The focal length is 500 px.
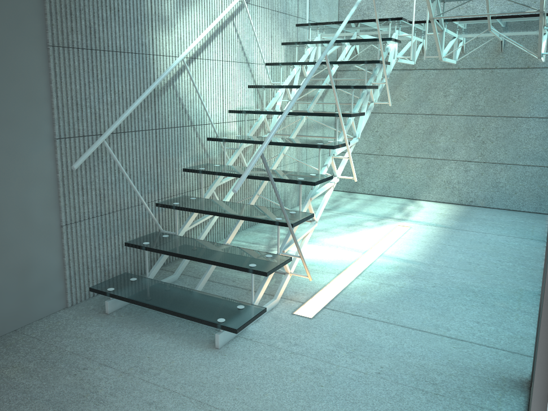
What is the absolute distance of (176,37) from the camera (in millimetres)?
2824

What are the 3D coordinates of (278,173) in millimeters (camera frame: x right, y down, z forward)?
(23, -173, 2705)

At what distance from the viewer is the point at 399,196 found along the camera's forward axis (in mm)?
4855

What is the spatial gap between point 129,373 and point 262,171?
1286 millimetres

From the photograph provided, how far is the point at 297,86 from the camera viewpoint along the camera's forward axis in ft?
10.4

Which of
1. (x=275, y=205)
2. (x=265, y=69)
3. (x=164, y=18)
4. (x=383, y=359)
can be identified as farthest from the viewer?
(x=275, y=205)

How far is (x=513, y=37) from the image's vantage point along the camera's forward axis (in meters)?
4.11

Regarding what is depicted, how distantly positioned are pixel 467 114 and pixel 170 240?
10.0 ft

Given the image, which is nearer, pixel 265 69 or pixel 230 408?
pixel 230 408

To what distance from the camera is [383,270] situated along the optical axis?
2.93m

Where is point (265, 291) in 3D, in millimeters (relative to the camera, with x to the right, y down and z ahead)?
(-43, 446, 2618)

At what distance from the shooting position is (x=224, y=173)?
2.72 meters

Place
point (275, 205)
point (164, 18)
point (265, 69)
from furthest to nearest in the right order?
point (275, 205), point (265, 69), point (164, 18)

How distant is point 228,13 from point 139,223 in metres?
1.51

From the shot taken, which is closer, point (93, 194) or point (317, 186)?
point (93, 194)

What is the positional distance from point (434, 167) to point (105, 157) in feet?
10.4

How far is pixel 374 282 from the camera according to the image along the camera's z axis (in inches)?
108

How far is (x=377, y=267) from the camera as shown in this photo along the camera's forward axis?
2986 mm

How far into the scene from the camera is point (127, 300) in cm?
225

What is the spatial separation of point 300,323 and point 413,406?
68 centimetres

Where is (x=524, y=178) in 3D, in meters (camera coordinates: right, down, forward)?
(2.14, -0.23, 4.29)

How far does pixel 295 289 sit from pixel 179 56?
1.48 meters

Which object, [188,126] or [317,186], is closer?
[317,186]
